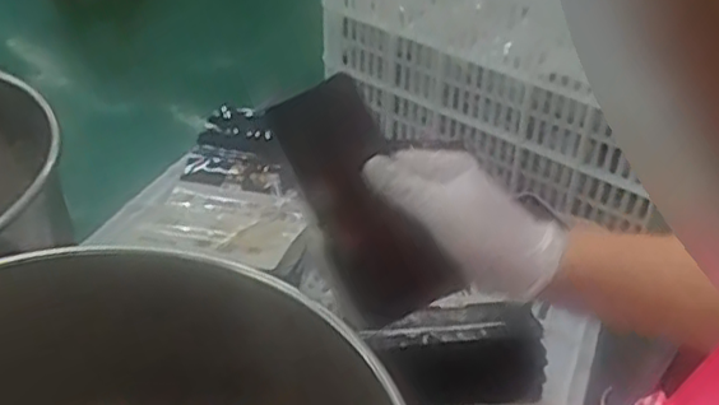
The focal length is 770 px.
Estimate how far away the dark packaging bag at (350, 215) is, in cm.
48.4
